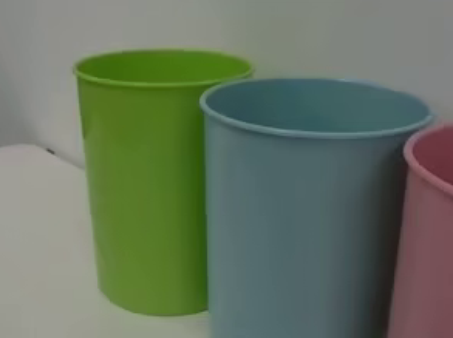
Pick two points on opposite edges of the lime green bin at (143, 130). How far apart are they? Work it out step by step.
Real size: about 26.9 cm
Opposite edges: (163, 50), (163, 314)
Size in the image = 314 - 50 = 264 px
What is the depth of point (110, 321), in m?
0.569
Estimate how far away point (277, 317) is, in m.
0.430
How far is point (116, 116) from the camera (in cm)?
49.5
